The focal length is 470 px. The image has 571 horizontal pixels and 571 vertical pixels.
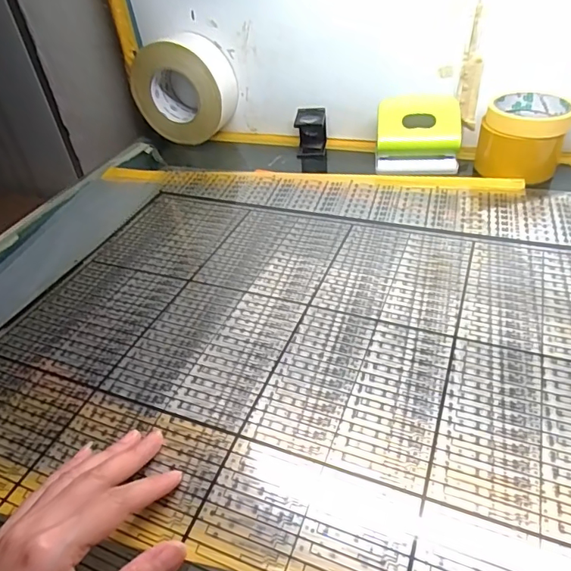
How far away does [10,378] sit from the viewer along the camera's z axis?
0.381m

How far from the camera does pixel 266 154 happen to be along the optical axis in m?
0.770

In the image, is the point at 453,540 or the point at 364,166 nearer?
the point at 453,540

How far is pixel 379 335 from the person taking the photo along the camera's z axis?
378 mm

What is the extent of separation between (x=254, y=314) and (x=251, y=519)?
0.174m

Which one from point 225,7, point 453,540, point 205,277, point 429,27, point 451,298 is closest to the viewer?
point 453,540

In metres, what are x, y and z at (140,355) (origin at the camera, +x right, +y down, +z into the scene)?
(-0.118, 0.057, 0.383)

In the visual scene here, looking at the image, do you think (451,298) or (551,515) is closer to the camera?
(551,515)

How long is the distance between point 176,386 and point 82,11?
2.482 feet

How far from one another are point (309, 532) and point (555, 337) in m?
0.237

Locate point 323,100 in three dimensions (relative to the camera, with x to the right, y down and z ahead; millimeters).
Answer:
(54, -262, 667)

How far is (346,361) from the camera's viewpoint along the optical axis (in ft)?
1.177

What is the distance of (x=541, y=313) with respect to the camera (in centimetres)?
38.1

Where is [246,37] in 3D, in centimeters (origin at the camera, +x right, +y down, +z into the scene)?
(-5.4, -34.1, 64.7)

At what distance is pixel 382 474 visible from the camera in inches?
11.29

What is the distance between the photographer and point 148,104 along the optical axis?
702mm

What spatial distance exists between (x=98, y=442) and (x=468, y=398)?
257 millimetres

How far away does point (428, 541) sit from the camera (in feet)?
0.835

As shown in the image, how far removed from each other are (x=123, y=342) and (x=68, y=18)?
0.698 meters

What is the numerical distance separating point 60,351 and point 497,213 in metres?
0.447

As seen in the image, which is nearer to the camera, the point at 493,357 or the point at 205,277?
the point at 493,357

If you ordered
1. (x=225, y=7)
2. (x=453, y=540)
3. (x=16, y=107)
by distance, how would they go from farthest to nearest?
(x=16, y=107)
(x=225, y=7)
(x=453, y=540)

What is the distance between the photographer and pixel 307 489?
284 mm
